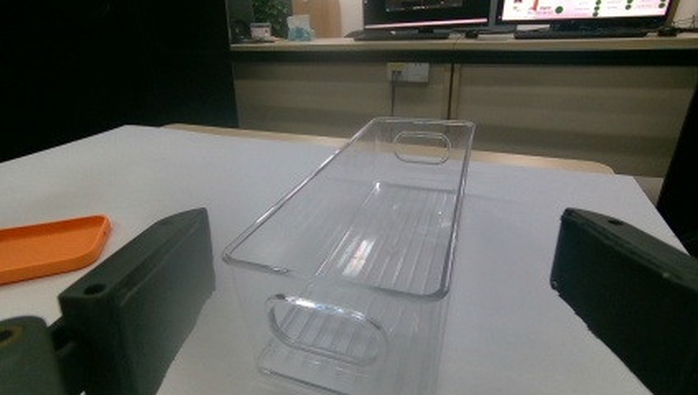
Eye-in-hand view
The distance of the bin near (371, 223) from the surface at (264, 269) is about 18.1 cm.
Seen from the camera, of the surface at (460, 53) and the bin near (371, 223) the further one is the surface at (460, 53).
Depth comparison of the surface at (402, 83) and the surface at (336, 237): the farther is the surface at (402, 83).
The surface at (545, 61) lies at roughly 126.3 cm from the camera.
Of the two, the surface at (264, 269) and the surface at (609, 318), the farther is the surface at (264, 269).
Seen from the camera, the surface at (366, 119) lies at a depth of 161.6 cm.
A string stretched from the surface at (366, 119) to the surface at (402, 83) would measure 22.8 cm.
